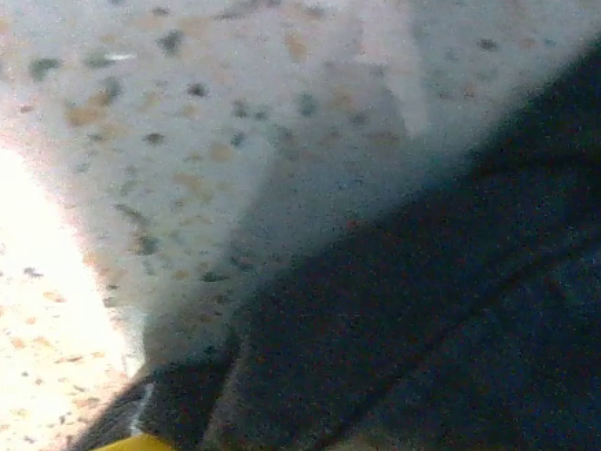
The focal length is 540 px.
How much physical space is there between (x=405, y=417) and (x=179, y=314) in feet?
0.115

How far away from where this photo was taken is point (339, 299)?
0.250 ft

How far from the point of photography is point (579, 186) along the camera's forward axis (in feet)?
0.235

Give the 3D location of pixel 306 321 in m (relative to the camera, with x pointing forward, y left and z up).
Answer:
(0.077, -0.001, -0.014)

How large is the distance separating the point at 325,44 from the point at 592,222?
0.044 meters

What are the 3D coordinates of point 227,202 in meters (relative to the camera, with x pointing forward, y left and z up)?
(0.070, 0.009, 0.003)

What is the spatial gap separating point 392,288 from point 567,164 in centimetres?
2.9

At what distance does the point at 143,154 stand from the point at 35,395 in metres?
0.046

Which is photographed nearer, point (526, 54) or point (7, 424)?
point (526, 54)

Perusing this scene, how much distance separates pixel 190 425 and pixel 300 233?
0.032 meters

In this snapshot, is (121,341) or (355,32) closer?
(355,32)

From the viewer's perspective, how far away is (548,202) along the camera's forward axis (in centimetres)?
7.1

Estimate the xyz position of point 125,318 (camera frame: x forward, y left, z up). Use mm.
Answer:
(78, 25, -13)

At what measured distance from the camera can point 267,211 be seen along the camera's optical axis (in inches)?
2.83

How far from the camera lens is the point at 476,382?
71 mm

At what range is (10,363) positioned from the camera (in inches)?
3.15

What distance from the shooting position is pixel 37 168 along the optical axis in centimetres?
6.4

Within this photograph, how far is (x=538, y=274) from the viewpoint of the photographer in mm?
72

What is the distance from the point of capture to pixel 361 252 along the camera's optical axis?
77 mm
